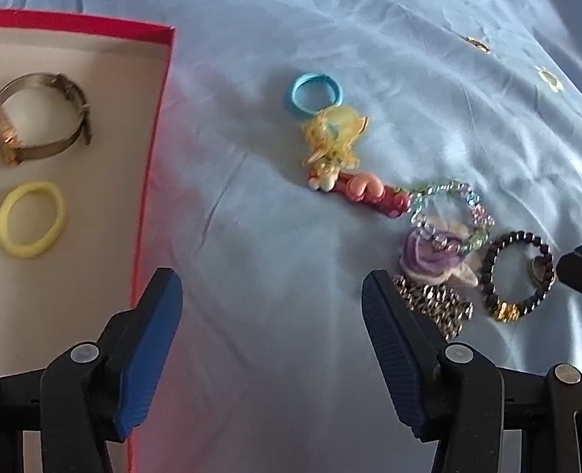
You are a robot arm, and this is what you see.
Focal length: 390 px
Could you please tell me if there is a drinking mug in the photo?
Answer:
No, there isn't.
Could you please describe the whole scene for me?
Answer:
A number of small accessories, including beaded loops, a light blue ring and a translucent yellow item, are laid out on fabric. At the left is a pale container with a red rim, holding a yellow ring and a metallic-looking band. Dark gripper parts reach in from the bottom of the view.
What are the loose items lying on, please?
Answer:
They are lying on a slightly wrinkled, light blue cloth.
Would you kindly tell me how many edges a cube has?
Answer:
Twelve edges.
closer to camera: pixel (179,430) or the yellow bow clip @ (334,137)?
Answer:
The nearer one is pixel (179,430).
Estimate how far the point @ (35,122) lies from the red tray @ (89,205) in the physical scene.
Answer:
Close to 64 mm.
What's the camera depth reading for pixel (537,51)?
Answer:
I'd say 413 mm.
